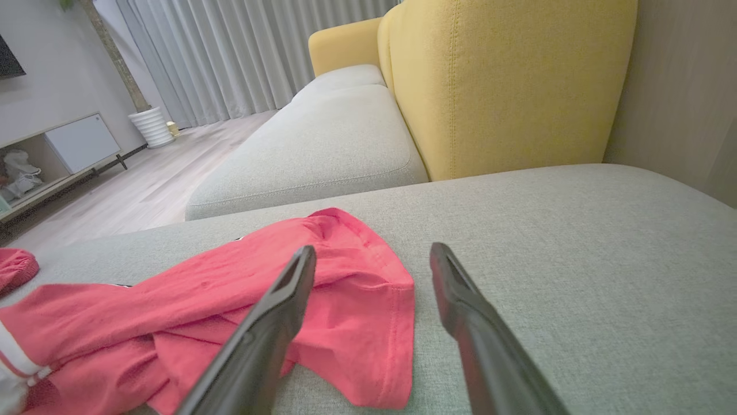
1. Does the point at <129, 64> fall at a range of less than 6m from the camera?
Yes.
2. How far is the point at <435, 43> to the point at <144, 237>? Use a full sentence.
A string stretched from the point at <435, 43> to the point at <144, 237> would measure 0.573m.
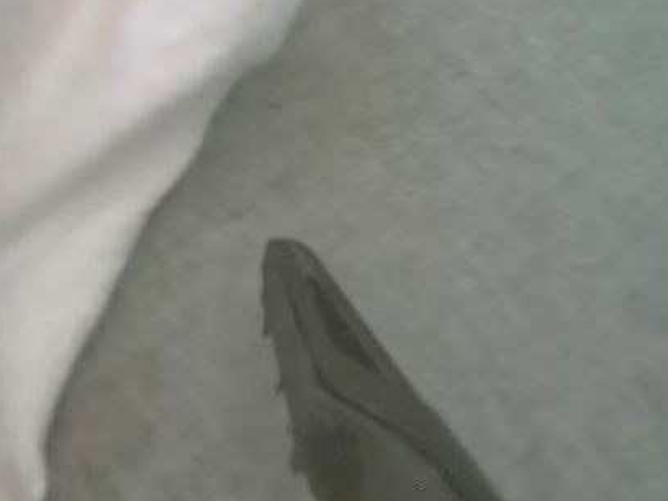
3. Does the point at <334, 352> fall at a range of less than 0.2m from the camera?
Yes.
4. How far is the point at <90, 241> to the point at <223, 203>? Use a full sentence.
A string stretched from the point at <90, 241> to the point at <223, 203> would measure 0.025m.
